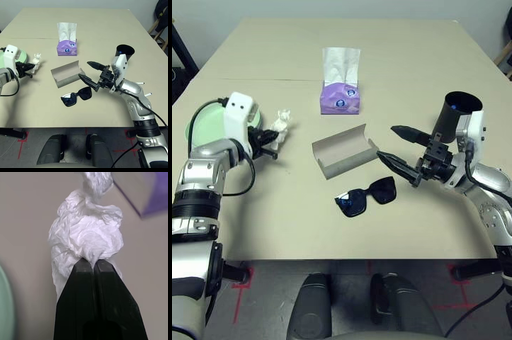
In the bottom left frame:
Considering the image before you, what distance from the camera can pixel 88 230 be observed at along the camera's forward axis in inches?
5.22

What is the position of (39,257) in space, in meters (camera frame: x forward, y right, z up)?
(0.219, -0.043, -0.001)

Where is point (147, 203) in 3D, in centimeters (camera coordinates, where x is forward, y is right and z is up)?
(24.2, 6.8, 5.6)

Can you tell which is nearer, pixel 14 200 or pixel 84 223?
pixel 84 223

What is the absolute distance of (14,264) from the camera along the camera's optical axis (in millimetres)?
214

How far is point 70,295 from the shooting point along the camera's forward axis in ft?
0.309

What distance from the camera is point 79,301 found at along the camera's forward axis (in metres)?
0.090

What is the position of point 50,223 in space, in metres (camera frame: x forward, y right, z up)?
(0.241, -0.036, 0.035)

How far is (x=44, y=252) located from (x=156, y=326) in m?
0.119

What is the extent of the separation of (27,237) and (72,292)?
5.87 inches

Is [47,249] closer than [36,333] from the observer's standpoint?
No

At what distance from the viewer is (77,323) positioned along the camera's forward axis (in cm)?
8.1

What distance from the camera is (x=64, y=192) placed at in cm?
26.8

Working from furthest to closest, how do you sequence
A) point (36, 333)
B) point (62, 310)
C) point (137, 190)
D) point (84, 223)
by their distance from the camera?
point (137, 190), point (36, 333), point (84, 223), point (62, 310)

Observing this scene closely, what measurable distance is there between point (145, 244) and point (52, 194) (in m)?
0.124

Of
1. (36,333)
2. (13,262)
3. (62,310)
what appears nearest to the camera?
(62,310)

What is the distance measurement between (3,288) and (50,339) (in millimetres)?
55

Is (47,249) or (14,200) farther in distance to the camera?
(14,200)

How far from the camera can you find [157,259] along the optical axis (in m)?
0.221

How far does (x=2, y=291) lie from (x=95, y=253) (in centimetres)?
9.7

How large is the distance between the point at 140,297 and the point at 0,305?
0.383ft

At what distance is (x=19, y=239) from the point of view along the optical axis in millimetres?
229

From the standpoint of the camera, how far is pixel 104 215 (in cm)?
13.7
